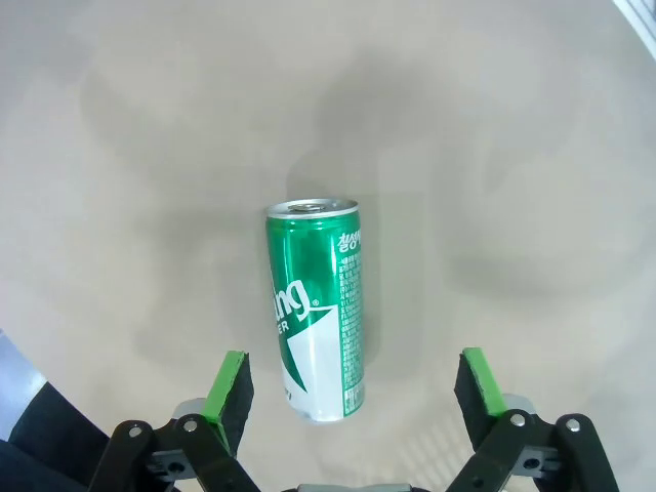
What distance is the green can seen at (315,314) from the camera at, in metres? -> 0.193m
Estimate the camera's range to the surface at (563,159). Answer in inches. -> 8.1in
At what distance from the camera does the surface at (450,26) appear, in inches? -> 7.5in
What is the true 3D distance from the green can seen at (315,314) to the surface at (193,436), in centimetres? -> 11.2cm
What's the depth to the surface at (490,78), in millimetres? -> 196mm
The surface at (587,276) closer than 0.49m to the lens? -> yep
